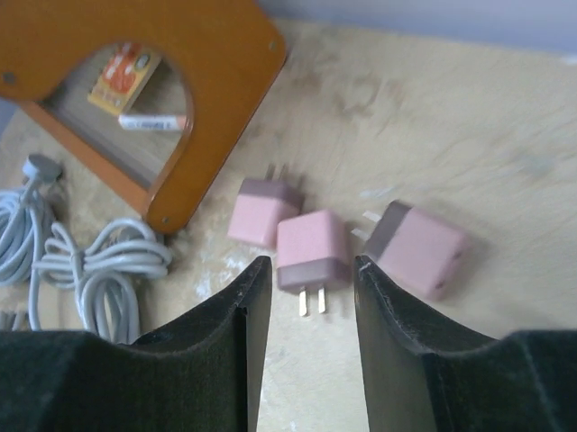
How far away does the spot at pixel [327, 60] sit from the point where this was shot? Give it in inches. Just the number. 12.3
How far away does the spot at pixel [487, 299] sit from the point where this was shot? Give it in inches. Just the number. 7.8
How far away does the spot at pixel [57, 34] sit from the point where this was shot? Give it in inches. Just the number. 8.8
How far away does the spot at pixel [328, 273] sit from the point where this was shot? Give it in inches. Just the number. 9.0
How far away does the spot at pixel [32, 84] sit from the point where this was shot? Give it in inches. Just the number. 8.9
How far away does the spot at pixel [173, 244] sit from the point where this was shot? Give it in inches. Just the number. 13.4
